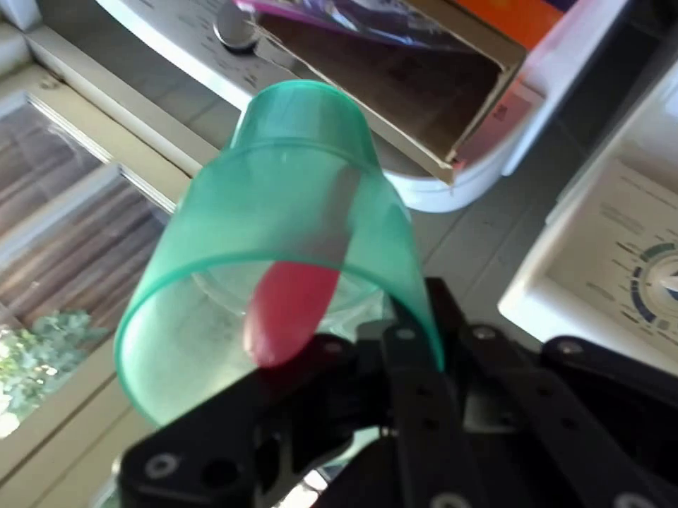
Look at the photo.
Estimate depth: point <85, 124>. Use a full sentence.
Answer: The camera is separated from point <85, 124> by 961mm.
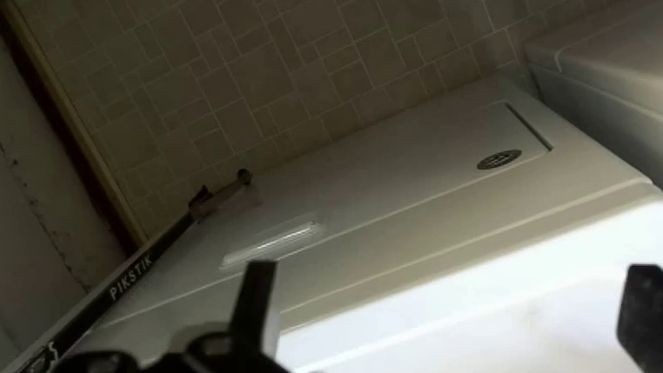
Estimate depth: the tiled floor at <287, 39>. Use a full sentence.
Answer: The camera is separated from the tiled floor at <287, 39> by 1415mm.
